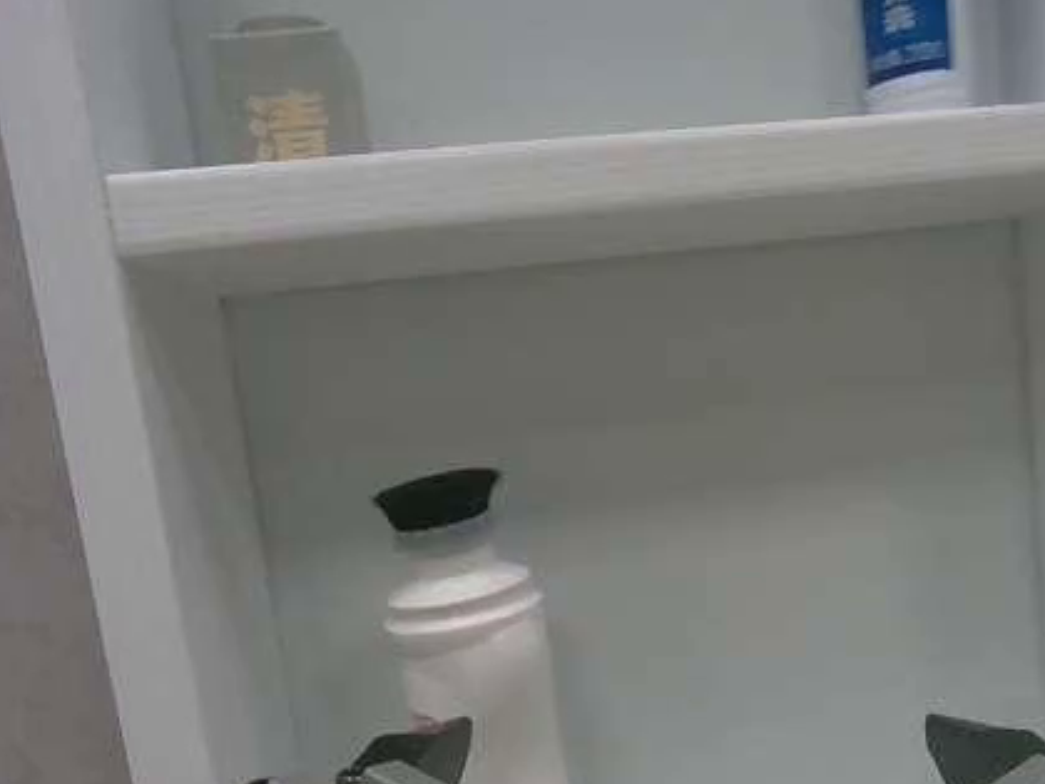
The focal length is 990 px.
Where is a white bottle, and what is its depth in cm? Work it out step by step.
Pixel: (466, 623)
Opposite edges: (401, 661), (546, 638)
Apparent size = √((546 - 401)² + (661 - 638)²) = 147 px
Actual size ≈ 3.7 cm
Distance from the camera = focal length × actual size / apparent size = 990 × 3.7 / 147 = 24.9 cm
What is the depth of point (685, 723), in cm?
34.7
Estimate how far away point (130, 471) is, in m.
0.22
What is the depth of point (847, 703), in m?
0.35
